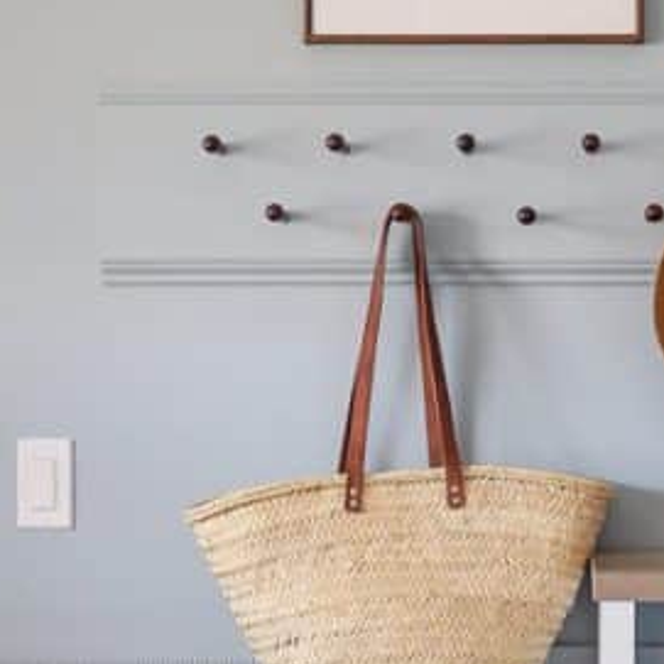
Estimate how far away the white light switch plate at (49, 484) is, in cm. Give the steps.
Opposite edges: (45, 436), (44, 532)
Physical span ≈ 12.3 cm
Span in pixels = √((45 − 44)² + (532 − 436)²) = 96 px
Focal length ≈ 1690 px
Depth = focal length × physical span / span in pixels = 1690 × 12.3 / 96 = 216.5 cm
